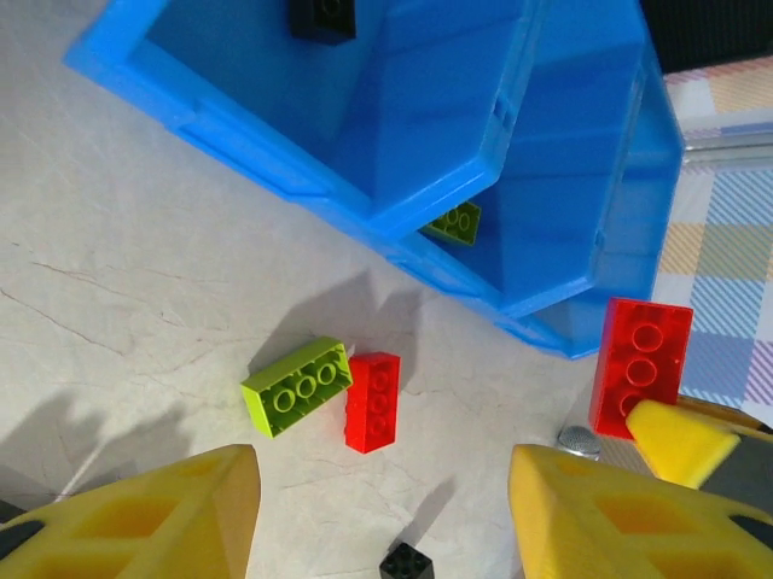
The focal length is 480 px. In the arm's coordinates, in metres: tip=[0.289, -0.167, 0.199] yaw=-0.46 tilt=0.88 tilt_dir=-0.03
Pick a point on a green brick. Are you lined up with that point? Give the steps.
Green brick: at (298, 382)
Going straight down, the gripper lands at: (87, 336)
Offset right in the image ~ 0.101 m
Offset up in the image ~ -0.042 m
Image right, in the arm's axes = (cos(yaw), sin(yaw)) = (cos(-0.46), sin(-0.46)) = (0.896, -0.444)
Image up, in the arm's axes = (-sin(yaw), cos(yaw)) = (0.444, 0.896)
Move = offset right * image right + offset up * image up = 0.101 * (0.896, -0.444) + (-0.042) * (0.444, 0.896) = (0.072, -0.082) m
Target = tip + move = (0.289, -0.167) + (0.072, -0.082) = (0.361, -0.249) m
Distance to move = sqrt(0.072**2 + (-0.082)**2) = 0.109 m
Lined up (within 0.02 m)? 0.109 >= 0.02, so no
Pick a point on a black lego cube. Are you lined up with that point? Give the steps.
Black lego cube: at (320, 21)
Going straight down, the gripper lands at: (87, 336)
Offset right in the image ~ 0.115 m
Offset up in the image ~ 0.160 m
Image right, in the arm's axes = (cos(yaw), sin(yaw)) = (cos(-0.46), sin(-0.46)) = (0.896, -0.444)
Image up, in the arm's axes = (-sin(yaw), cos(yaw)) = (0.444, 0.896)
Move = offset right * image right + offset up * image up = 0.115 * (0.896, -0.444) + 0.160 * (0.444, 0.896) = (0.174, 0.092) m
Target = tip + move = (0.289, -0.167) + (0.174, 0.092) = (0.463, -0.075) m
Distance to move = sqrt(0.174**2 + 0.092**2) = 0.197 m
Lined up (within 0.02 m)? 0.197 >= 0.02, so no
